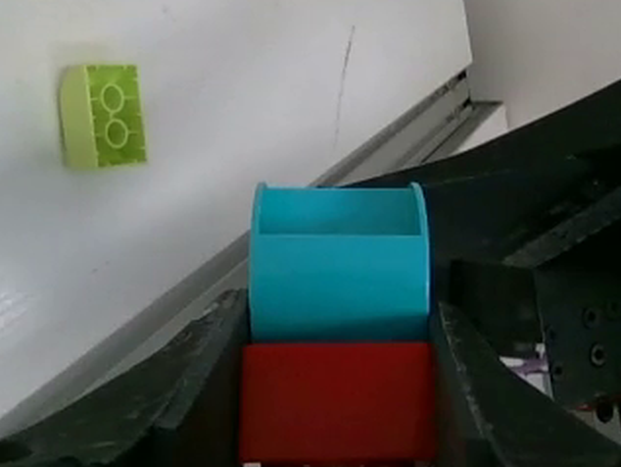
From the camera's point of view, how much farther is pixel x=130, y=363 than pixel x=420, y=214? 26.3 cm
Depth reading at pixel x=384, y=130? 62.1 cm
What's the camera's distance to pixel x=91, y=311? 37.8 cm
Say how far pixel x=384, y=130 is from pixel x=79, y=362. 33.3 cm
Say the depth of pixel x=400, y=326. 13.6 cm
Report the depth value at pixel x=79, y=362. 37.4 cm
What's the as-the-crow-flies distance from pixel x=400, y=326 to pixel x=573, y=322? 7.5 cm
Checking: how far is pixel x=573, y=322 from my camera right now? 19.1 cm
